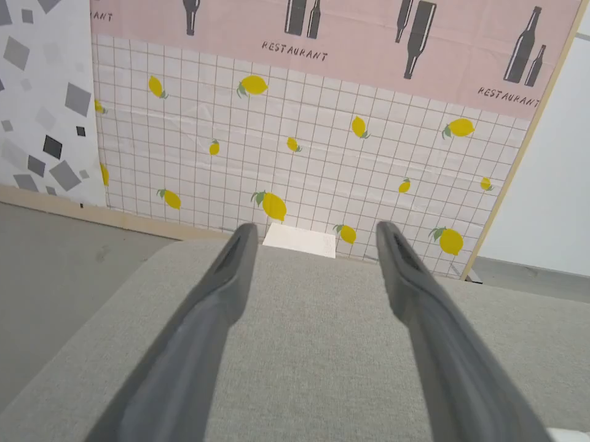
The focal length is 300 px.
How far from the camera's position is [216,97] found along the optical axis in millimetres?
868

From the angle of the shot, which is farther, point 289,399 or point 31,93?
point 31,93

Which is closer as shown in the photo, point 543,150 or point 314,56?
point 314,56

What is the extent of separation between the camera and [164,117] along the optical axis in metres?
0.911

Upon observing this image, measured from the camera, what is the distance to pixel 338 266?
0.481 m

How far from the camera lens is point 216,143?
931 millimetres

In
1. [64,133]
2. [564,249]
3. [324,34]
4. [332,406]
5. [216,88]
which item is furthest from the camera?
[564,249]

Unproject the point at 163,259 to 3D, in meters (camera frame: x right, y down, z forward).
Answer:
(-0.191, 0.055, 0.445)

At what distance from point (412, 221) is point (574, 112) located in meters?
0.655

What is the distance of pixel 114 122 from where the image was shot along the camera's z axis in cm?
93.4

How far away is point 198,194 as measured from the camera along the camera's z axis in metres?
1.019

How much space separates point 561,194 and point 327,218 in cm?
87.5

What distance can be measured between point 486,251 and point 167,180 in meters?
1.231

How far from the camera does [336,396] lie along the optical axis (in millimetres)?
274

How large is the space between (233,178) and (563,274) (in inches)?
59.03

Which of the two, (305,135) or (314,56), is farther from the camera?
(305,135)

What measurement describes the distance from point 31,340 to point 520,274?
166.0 centimetres

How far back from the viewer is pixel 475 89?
2.576 feet

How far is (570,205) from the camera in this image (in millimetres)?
1065

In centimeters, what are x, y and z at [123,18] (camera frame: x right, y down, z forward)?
(-46.8, -55.3, 79.7)

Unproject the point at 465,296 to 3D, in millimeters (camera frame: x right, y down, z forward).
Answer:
(263, 116, 459)

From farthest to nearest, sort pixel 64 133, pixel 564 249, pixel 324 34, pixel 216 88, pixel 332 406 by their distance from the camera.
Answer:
pixel 564 249 → pixel 64 133 → pixel 216 88 → pixel 324 34 → pixel 332 406

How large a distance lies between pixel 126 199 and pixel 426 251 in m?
1.049
